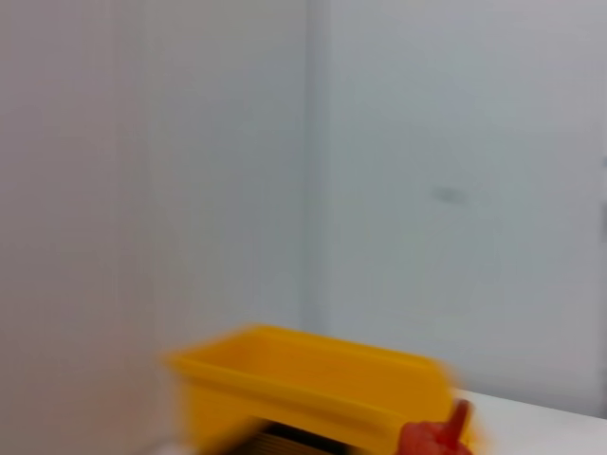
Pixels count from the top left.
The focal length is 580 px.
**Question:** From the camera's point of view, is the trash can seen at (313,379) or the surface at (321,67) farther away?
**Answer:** The surface at (321,67).

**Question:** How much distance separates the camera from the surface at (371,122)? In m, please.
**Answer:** 0.826 meters.

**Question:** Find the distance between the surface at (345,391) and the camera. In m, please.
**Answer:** 0.520 meters.

